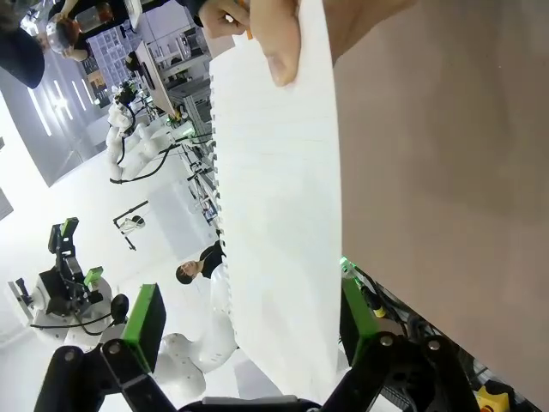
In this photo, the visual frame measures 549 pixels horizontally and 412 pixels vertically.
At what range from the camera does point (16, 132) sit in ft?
9.040

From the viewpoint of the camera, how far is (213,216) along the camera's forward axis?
251.6 centimetres

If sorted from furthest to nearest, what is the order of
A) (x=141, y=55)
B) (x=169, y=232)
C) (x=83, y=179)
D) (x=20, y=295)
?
1. (x=83, y=179)
2. (x=169, y=232)
3. (x=141, y=55)
4. (x=20, y=295)

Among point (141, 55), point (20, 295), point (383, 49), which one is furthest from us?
point (141, 55)

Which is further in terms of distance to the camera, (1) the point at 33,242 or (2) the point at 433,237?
(1) the point at 33,242

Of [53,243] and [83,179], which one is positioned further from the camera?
[83,179]

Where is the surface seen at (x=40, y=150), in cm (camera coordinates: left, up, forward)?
(323.0, 86.5, 335.7)

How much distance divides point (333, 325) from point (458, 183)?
21.0 centimetres

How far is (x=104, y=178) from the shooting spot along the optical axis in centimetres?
274.5

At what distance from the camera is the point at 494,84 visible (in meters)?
0.174

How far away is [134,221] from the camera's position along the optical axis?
8.498ft

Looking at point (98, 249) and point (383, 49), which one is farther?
point (98, 249)

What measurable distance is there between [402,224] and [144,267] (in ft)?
9.359

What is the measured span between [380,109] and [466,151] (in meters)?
0.107

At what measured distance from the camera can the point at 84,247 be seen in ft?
8.962

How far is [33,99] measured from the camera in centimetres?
353.4

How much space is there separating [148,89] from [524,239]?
2.943 metres

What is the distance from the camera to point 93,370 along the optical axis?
0.082 meters

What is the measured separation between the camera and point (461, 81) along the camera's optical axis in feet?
0.654

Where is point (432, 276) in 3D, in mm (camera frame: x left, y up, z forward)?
(-204, -82, 363)

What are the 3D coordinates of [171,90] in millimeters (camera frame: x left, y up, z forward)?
(799, 948, 2186)

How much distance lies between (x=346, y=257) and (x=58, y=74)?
591.3cm

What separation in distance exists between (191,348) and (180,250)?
6.237 feet
